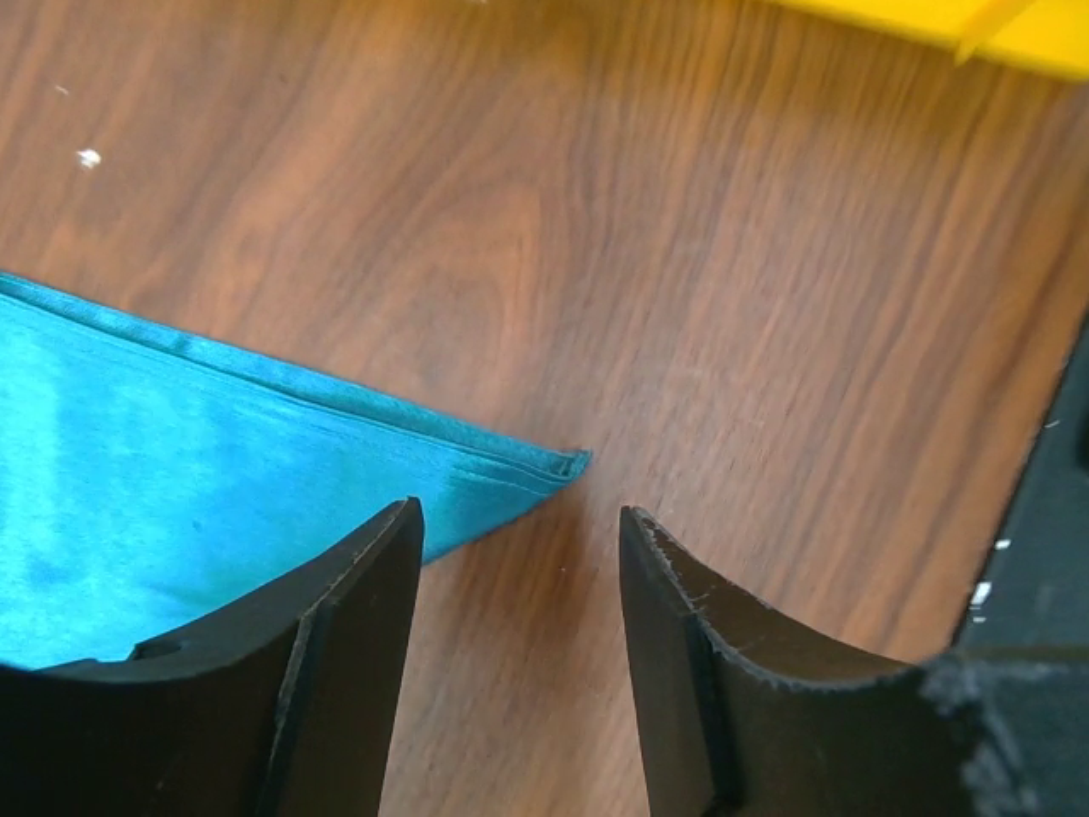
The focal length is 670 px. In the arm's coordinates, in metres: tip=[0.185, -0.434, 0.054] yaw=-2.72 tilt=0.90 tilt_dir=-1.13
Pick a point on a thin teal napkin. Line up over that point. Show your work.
Thin teal napkin: at (179, 467)
Where the gripper would land: (527, 509)
Gap right in the picture ≈ -0.098 m
Gap up in the picture ≈ 0.012 m
Picture right, in the arm's axes = (cos(yaw), sin(yaw)) = (cos(-2.72), sin(-2.72)) = (-0.912, -0.409)
Picture up, in the arm's axes = (-sin(yaw), cos(yaw)) = (0.409, -0.912)
Move = gap right × picture right + gap up × picture up = -0.098 × (-0.912, -0.409) + 0.012 × (0.409, -0.912) = (0.094, 0.029) m
Goal = tip + move = (0.185, -0.434) + (0.094, 0.029) = (0.279, -0.405) m
Length of the move = √(0.094² + 0.029²) = 0.098 m
Lined up to begin with (within 0.02 m)? 0.098 ≥ 0.02, so no
